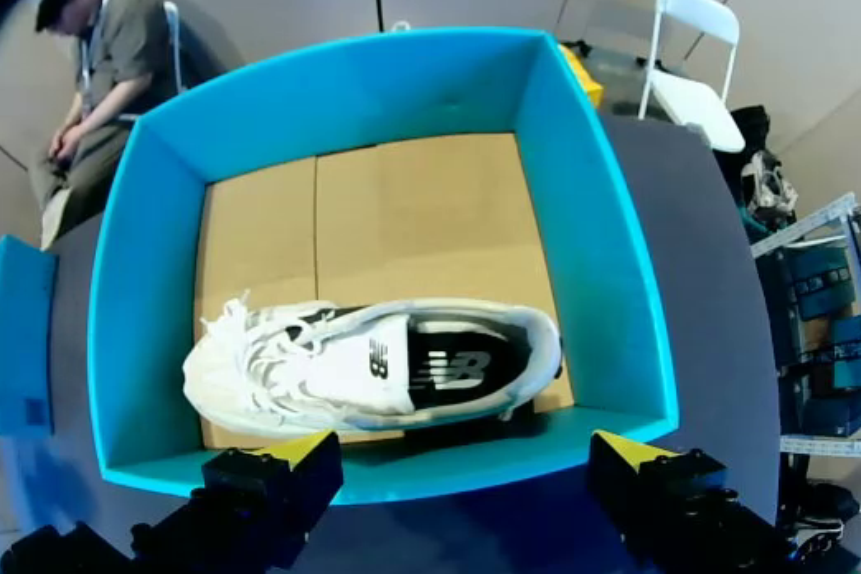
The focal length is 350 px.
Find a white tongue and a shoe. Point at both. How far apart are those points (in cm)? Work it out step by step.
White tongue: at (360, 370), depth: about 18.0 cm
Shoe: at (403, 365), depth: about 17.6 cm
Gap across the image: about 2.5 cm
Depth gap = 18.0 - 17.6 = 0.4 cm
Total distance = sqrt(gap across the image^2 + depth gap^2) = sqrt(2.5^2 + 0.4^2) = 2.5 cm
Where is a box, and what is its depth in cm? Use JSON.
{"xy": [363, 93], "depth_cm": 24.8}
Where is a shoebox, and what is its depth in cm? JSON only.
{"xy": [406, 134], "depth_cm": 31.6}
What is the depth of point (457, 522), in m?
0.261
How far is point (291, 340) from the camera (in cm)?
19.3
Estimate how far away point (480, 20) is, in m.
1.135
